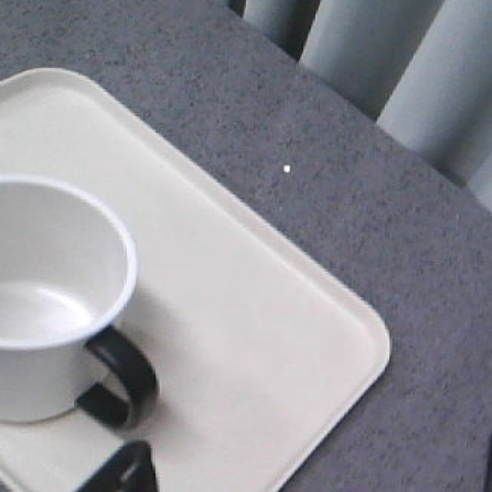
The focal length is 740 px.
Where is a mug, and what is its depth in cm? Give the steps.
Pixel: (23, 266)
Edge pixels: (5, 175), (45, 418)
Span in the image = sqrt((45 - 5)**2 + (418 - 175)**2) = 246 px
Real span ~ 11.8 cm
Depth = focal length * real span / span in the image = 740 * 11.8 / 246 = 35.5 cm
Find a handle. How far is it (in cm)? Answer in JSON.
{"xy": [110, 347], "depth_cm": 32.1}
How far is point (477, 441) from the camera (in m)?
0.445
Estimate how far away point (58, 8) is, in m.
0.565
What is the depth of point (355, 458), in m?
0.415
